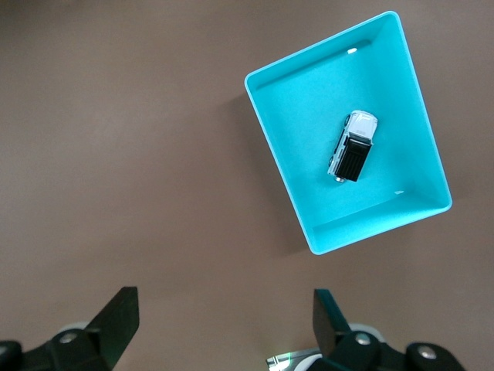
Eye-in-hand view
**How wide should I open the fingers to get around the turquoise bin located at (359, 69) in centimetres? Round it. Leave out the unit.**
26

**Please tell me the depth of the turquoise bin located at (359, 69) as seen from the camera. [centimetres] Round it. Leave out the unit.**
54

